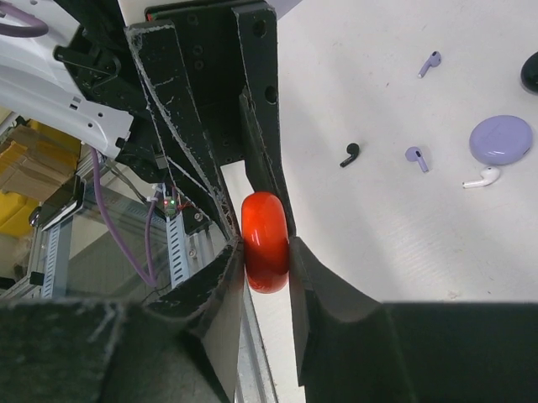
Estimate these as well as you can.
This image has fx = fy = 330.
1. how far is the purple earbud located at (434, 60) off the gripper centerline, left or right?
Right: 0.194 m.
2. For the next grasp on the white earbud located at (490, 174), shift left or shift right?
Right.
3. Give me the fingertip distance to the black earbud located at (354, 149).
Roughly 0.279 m.
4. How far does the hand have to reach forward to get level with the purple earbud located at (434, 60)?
Roughly 0.292 m.
